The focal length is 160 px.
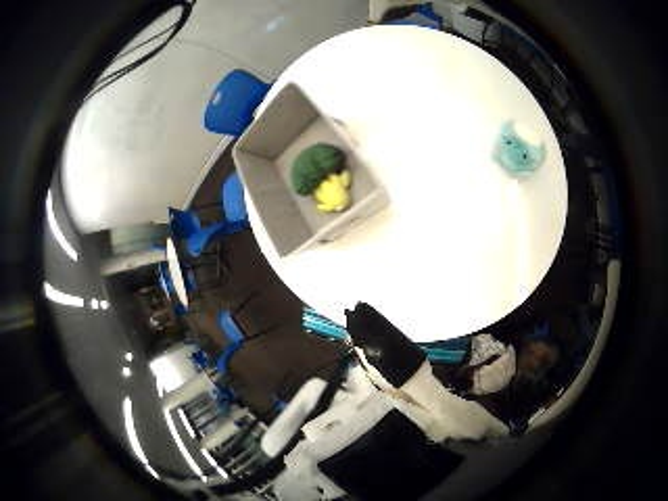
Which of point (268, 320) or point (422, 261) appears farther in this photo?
point (268, 320)

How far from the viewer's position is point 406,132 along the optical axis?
0.290 meters

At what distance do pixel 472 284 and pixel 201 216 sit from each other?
12.735ft

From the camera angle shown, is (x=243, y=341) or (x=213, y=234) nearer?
(x=213, y=234)

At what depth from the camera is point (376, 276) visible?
14.94 inches

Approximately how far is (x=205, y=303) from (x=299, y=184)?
4587 millimetres

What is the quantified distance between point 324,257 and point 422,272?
258 millimetres

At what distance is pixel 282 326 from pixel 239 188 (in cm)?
174.9

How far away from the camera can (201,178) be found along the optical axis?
2453 millimetres

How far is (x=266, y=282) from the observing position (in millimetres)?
1902

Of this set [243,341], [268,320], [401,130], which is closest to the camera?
[401,130]

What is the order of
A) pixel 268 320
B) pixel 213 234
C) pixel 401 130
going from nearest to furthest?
pixel 401 130
pixel 213 234
pixel 268 320

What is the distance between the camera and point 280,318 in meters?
1.888

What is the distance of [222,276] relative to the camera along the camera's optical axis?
2457 millimetres

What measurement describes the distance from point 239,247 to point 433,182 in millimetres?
2369

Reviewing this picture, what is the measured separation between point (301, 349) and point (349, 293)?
193.5 centimetres

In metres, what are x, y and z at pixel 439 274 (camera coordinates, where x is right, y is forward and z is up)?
(0.247, 0.311, -0.064)

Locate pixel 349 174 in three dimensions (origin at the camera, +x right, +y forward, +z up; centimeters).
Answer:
(4.3, 35.2, 17.4)

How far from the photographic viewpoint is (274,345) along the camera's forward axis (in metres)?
2.078

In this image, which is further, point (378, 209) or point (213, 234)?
point (213, 234)

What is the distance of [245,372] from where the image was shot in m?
2.927

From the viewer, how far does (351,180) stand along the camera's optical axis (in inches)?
14.16

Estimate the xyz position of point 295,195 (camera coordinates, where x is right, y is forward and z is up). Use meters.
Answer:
(-0.107, 0.440, 0.152)
